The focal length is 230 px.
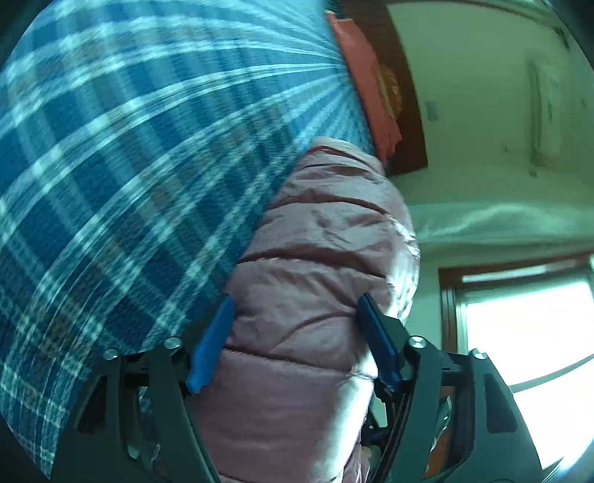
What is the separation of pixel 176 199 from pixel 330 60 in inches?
28.41

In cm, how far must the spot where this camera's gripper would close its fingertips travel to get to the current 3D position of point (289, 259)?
2.6

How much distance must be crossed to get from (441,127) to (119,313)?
85.24 inches

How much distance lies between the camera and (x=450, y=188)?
147.9 cm

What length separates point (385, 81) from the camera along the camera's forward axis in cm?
105.2

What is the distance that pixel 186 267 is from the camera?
13.0 cm

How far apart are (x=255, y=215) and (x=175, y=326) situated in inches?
4.63

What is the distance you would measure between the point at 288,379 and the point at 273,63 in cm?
32.6

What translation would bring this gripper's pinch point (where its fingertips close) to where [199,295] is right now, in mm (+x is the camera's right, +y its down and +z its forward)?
(-63, 0, 7)

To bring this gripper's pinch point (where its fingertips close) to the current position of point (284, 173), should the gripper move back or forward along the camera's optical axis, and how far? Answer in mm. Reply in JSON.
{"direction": "forward", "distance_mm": 117}

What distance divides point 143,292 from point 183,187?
0.222ft

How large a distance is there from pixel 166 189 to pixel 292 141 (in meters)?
0.193

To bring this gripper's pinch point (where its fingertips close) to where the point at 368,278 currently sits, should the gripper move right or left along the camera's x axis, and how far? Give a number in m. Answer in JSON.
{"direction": "right", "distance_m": 0.040}

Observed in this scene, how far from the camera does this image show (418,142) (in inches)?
62.51

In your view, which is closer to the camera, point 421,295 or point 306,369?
point 306,369

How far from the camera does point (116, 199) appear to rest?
87 mm

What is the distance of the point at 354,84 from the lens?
3.197ft

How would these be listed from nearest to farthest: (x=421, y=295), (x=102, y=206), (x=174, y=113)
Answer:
(x=102, y=206) → (x=174, y=113) → (x=421, y=295)

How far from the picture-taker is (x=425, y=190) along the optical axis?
157.9 cm

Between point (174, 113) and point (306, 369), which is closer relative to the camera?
point (306, 369)

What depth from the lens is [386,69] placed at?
1036 millimetres

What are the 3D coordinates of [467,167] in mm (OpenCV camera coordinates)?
(1516, -678, 1557)

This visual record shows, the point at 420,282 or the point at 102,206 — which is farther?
the point at 420,282

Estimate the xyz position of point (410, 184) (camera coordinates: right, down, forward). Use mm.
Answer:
(928, -476, 1679)

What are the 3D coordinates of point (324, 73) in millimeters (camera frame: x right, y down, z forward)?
(67, -416, 449)

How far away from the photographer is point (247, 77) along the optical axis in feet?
0.599

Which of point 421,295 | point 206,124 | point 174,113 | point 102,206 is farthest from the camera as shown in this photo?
point 421,295
